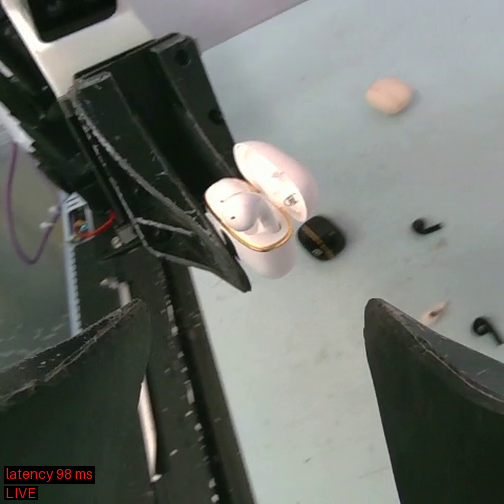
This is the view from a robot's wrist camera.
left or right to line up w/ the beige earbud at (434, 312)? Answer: right
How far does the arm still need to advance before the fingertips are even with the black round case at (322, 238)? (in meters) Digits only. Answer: 0.240
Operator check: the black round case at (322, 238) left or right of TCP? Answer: right
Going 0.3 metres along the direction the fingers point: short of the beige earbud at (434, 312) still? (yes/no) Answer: No
